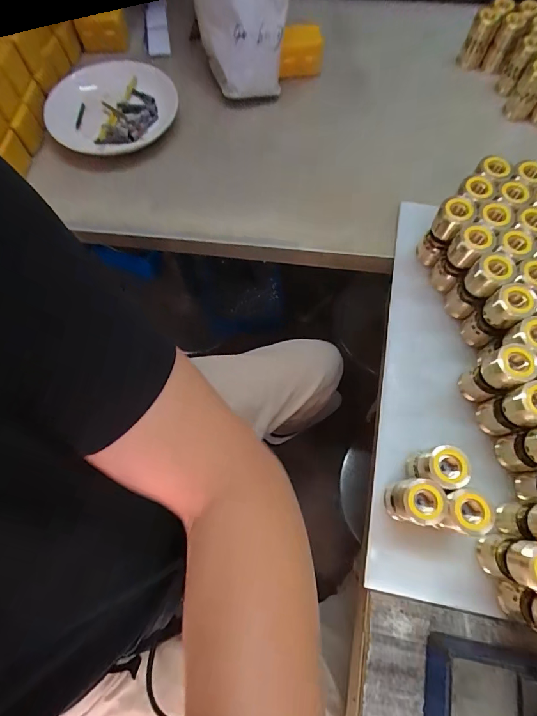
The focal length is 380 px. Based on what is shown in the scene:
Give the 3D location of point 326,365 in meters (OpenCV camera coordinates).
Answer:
(0.097, 0.012, 0.623)

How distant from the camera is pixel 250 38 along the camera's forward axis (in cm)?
52.8

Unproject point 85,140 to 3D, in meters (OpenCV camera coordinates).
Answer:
(-0.281, -0.335, 0.577)

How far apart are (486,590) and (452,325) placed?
302 mm

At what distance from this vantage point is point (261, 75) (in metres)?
0.560

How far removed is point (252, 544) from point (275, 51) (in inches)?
24.72

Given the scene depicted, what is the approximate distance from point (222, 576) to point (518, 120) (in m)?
0.802

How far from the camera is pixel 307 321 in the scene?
1.314 m

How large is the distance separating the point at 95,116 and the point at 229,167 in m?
0.245

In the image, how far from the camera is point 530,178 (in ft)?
1.510

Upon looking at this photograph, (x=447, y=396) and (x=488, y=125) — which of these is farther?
(x=488, y=125)

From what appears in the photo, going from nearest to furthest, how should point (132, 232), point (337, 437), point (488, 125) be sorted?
point (132, 232) < point (488, 125) < point (337, 437)

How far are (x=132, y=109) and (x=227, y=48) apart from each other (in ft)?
0.576

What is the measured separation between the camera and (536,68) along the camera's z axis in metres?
0.573

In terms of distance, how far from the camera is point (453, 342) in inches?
19.19

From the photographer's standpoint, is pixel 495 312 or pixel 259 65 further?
pixel 259 65

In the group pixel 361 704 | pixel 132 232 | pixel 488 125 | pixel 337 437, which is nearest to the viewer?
pixel 361 704

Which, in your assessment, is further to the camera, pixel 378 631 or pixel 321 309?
pixel 321 309

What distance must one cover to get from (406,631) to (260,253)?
1.602 ft

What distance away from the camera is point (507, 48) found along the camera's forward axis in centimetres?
62.1

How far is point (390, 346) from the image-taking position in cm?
47.7

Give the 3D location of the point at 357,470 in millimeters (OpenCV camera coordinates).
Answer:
(262, 332, 1103)

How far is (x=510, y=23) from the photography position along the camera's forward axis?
60.7 cm
